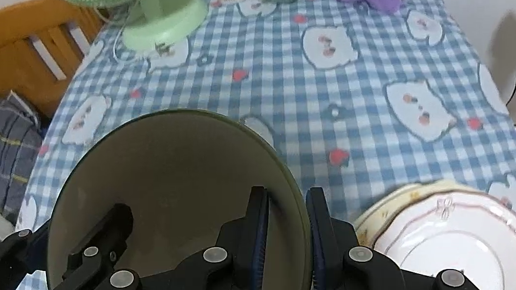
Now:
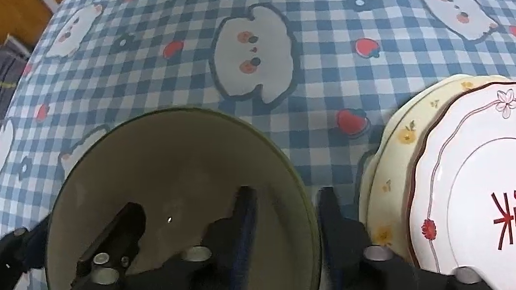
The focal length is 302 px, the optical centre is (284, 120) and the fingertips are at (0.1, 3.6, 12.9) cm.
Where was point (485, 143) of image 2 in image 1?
[426, 240]
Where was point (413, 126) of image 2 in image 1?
[366, 232]
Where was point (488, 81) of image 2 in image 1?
[432, 190]
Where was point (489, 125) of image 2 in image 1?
[429, 226]
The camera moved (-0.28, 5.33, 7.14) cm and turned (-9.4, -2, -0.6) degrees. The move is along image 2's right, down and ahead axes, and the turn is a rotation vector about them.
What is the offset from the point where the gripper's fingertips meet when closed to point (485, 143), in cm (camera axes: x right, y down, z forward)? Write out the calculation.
In image 1: (426, 240)
Lens distortion: too large to triangulate
Depth by eye ~ 17.3 cm
Right of the camera ~ 13.8 cm
Down from the camera ~ 1.6 cm
Offset = (right, down, depth) - fingertips = (13.8, 1.6, 17.3) - (0.1, 3.6, 12.9) = (13.7, -2.0, 4.4) cm
Between the fingers? no
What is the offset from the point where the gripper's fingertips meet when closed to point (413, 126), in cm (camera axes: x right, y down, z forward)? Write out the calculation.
In image 1: (366, 232)
Lens distortion: too large to triangulate
Depth by eye ~ 17.6 cm
Right of the camera ~ 8.0 cm
Down from the camera ~ 0.3 cm
Offset = (right, down, depth) - fingertips = (8.0, 0.3, 17.6) - (0.1, 3.6, 12.9) = (7.9, -3.3, 4.7) cm
Between the fingers? no
